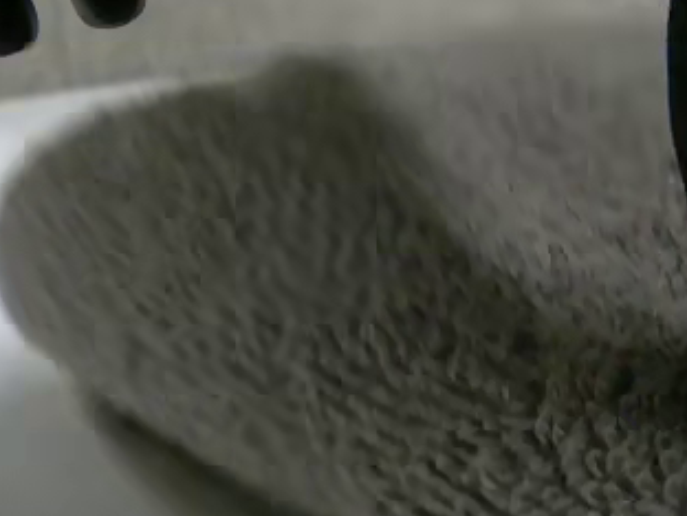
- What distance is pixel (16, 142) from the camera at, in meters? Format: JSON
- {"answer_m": 0.530}
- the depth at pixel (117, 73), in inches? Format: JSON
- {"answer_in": 26.2}
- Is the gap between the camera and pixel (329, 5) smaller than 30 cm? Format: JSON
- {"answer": false}
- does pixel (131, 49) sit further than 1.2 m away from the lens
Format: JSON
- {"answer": false}
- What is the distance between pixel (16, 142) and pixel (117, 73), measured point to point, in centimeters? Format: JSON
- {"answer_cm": 15.5}
